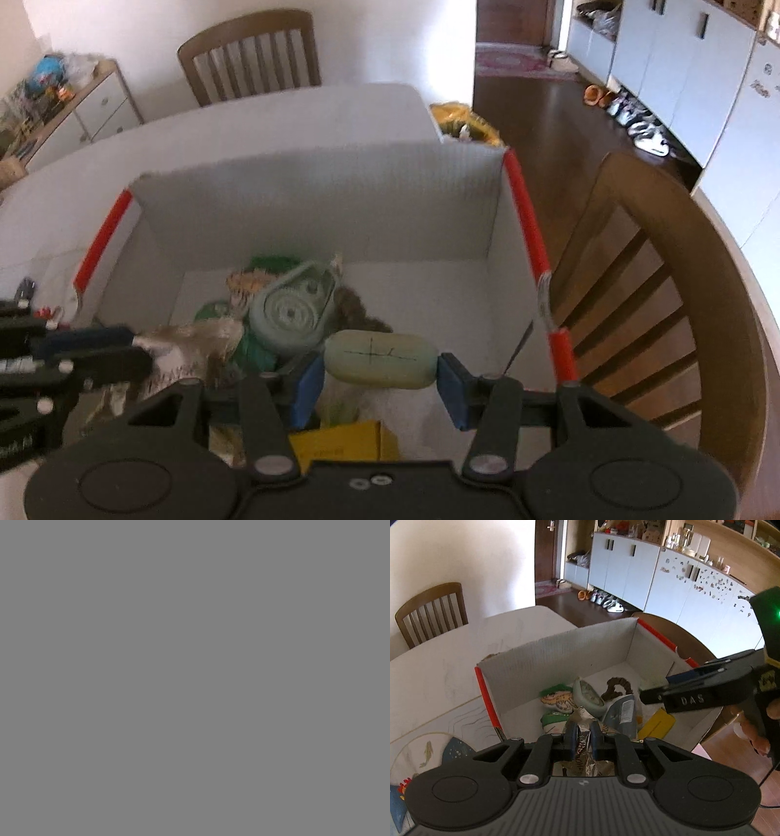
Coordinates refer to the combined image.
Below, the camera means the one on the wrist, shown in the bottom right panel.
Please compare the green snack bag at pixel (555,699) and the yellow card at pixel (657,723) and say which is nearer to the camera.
I'd say the yellow card.

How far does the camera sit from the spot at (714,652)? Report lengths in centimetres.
It's about 141.5cm away.

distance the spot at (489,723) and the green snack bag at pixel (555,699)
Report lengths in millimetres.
Around 118mm.

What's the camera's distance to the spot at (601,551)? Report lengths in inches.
Approximately 74.2in.

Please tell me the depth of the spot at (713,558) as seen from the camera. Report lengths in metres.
Approximately 1.134m.

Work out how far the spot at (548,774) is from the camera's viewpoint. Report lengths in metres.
Roughly 0.061m from the viewpoint.

